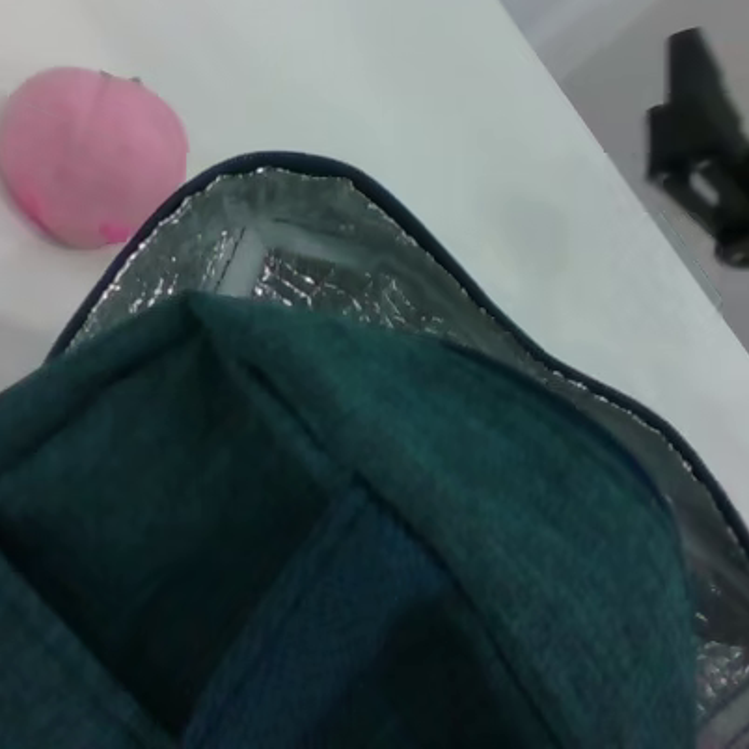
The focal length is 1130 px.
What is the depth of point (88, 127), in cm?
39.2
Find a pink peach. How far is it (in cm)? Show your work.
Location: (90, 157)
Edge pixels: (27, 213), (144, 88)
Size in pixels = sqrt((144 - 27)**2 + (213 - 88)**2) = 171 px
True size ~ 6.1 cm
Depth = focal length * true size / size in pixels = 1130 * 6.1 / 171 = 40.3 cm
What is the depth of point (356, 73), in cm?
61.5
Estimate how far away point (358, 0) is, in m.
0.66
